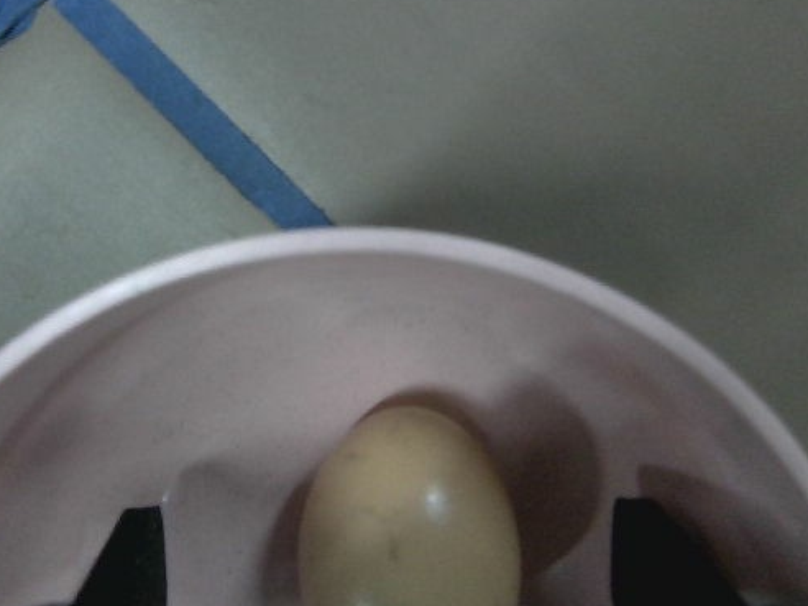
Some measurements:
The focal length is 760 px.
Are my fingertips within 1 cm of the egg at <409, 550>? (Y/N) N
